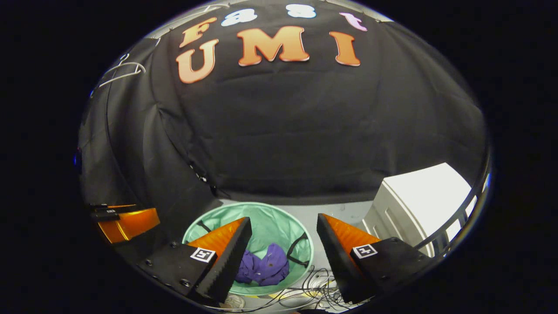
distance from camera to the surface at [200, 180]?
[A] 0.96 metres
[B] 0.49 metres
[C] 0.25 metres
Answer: [A]
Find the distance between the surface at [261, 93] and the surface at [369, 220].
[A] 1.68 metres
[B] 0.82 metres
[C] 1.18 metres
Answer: [B]
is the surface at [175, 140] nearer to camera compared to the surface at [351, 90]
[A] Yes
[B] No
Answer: [B]
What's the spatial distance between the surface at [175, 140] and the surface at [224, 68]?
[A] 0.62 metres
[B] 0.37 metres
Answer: [A]
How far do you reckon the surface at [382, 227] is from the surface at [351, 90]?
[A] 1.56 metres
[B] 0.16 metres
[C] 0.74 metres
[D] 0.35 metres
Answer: [C]
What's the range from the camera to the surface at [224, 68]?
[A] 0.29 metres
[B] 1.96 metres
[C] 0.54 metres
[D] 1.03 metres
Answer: [C]
